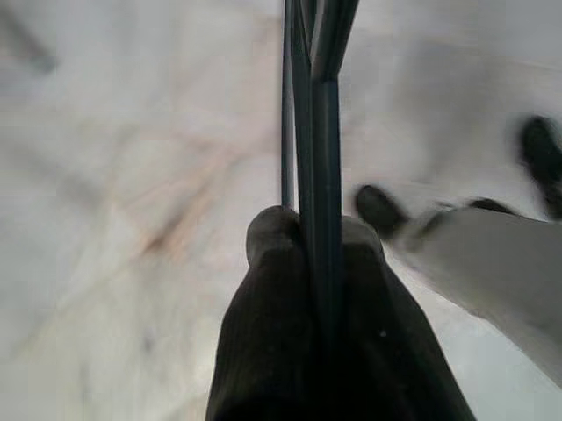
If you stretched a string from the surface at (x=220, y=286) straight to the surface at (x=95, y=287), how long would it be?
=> 26.9 centimetres
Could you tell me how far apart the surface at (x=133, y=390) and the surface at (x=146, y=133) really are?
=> 51.7 centimetres
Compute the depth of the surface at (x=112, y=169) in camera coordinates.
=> 71.0 centimetres
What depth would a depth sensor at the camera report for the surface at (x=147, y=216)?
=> 68.7 centimetres
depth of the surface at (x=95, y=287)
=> 72.1 centimetres
